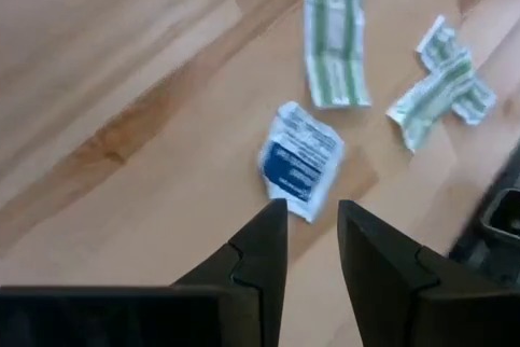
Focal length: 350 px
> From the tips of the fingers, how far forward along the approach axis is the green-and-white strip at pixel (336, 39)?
around 10.0 centimeters
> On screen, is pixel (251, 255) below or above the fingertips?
below
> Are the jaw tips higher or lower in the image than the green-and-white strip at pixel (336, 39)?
lower
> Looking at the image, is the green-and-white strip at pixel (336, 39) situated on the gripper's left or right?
right
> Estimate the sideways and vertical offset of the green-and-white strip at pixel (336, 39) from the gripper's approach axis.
2.0 centimeters right; 5.1 centimeters up
